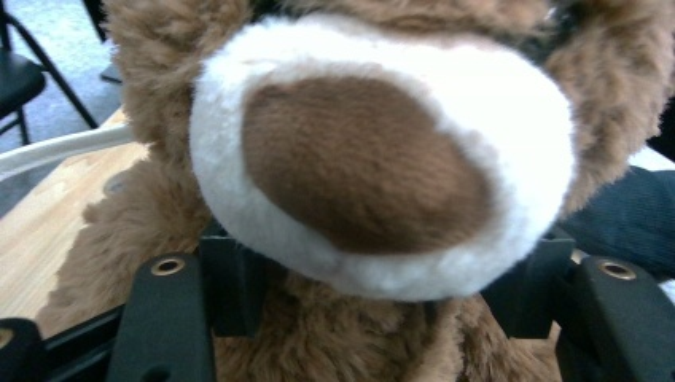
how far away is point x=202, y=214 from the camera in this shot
9.4 cm
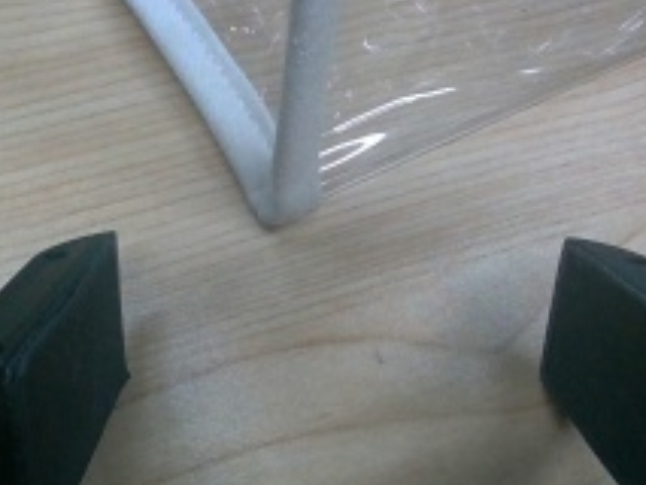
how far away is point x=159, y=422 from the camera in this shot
10.0 cm
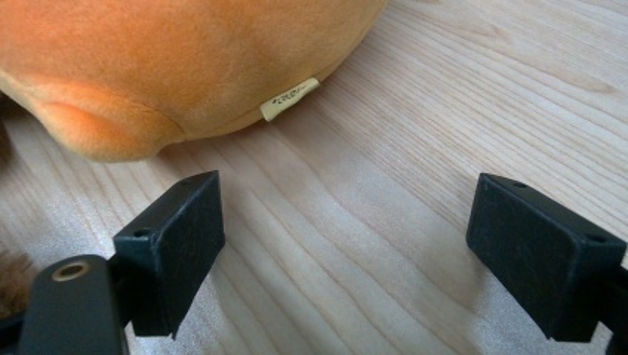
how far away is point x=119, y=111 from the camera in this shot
7.8 cm
